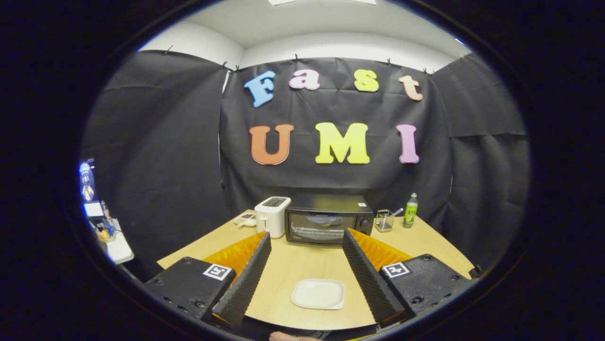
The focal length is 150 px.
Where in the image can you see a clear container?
(384, 220)

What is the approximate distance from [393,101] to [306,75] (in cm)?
65.1

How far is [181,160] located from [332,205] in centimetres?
85.4

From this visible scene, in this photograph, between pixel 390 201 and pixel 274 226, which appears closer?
pixel 274 226

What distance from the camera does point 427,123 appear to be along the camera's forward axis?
2.640 ft

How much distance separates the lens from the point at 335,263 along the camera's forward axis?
0.453 meters

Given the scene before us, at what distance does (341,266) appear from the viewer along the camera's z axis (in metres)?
0.430

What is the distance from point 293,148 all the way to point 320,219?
1.953ft

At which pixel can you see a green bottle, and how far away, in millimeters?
[410,210], 621 millimeters

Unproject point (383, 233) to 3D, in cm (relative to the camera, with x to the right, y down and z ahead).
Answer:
(36.7, 30.8, 62.0)

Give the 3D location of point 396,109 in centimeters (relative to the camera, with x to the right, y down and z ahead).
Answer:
(62.8, -53.1, 84.2)

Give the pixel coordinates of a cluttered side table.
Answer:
[113, 242]

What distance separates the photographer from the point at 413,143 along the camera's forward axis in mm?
835

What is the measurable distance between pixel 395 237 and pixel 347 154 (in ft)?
2.007

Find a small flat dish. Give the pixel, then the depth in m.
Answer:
(245, 219), 0.752 m

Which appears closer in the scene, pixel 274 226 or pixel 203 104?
pixel 274 226

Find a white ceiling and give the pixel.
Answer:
(331, 23)

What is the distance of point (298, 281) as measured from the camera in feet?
1.187

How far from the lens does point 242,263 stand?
0.086 metres

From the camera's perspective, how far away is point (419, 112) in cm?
79.8

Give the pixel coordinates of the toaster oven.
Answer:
(328, 219)

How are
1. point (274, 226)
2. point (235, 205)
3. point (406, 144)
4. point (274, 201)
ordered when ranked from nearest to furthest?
1. point (274, 226)
2. point (274, 201)
3. point (406, 144)
4. point (235, 205)

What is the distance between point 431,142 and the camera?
0.818 meters
